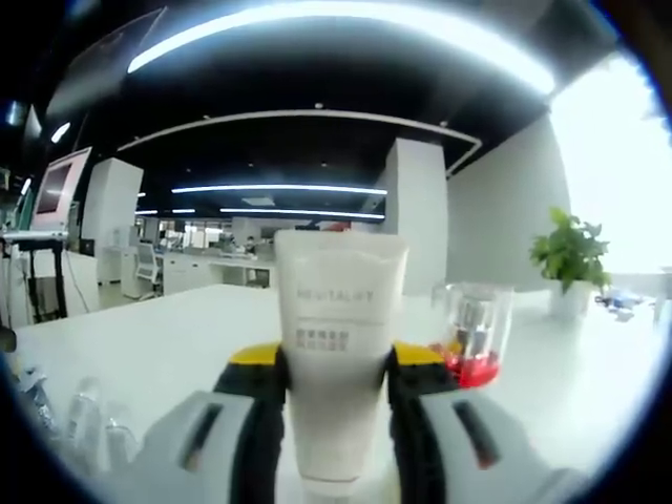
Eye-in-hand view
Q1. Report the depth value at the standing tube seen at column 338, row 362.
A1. I'd estimate 3.4 in.

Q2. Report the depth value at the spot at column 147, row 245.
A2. I'd estimate 87.2 in.

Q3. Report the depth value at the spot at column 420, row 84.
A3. I'd estimate 66.3 in.

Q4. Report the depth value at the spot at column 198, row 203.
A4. I'd estimate 174.1 in.

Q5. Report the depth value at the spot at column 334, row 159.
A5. I'd estimate 136.9 in.

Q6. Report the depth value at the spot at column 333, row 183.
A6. I'd estimate 172.1 in.

